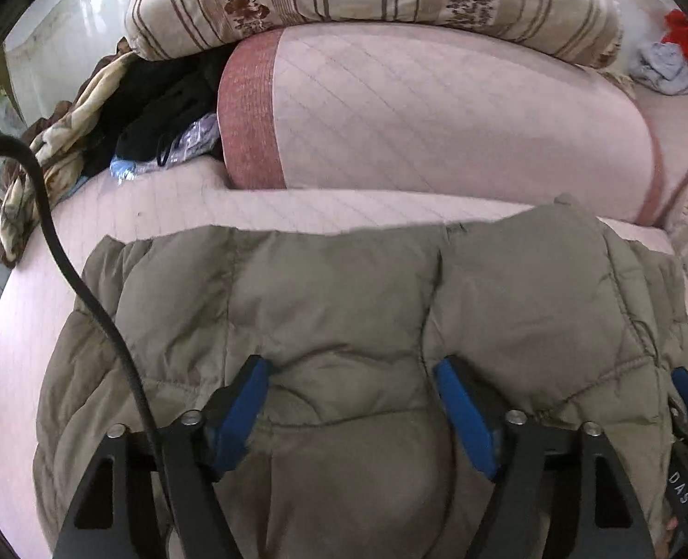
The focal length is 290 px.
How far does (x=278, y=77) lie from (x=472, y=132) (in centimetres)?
23.5

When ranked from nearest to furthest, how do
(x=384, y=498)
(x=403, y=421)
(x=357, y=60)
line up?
(x=384, y=498) < (x=403, y=421) < (x=357, y=60)

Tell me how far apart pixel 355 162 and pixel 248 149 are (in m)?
0.14

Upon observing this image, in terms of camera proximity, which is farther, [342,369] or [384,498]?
[342,369]

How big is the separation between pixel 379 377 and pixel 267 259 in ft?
0.26

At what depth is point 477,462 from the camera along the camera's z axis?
0.07 m

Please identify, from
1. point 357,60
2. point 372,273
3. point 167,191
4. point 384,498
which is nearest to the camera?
point 384,498

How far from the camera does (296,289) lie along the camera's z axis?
131 mm

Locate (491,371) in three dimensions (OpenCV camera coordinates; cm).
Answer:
(5.9, 3.7, 10.0)

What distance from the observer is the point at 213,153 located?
1.241 feet

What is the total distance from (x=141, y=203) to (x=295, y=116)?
0.24 meters

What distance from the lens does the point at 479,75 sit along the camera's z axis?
9.70 inches

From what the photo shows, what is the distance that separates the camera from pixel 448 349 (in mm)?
116

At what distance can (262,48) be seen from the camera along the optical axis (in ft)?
0.87

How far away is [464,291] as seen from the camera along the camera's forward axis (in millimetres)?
119

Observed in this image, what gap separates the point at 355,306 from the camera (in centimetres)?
12.6

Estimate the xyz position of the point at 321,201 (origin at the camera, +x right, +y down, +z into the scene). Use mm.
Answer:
(-27, -93, 330)

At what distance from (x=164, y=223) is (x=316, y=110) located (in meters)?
0.23

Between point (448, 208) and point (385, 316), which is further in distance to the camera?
point (448, 208)

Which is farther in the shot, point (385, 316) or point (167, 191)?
point (167, 191)

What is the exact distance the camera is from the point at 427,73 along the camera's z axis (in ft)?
0.83

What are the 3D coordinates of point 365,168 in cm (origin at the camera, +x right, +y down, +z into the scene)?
(2.5, -13.3, 32.2)
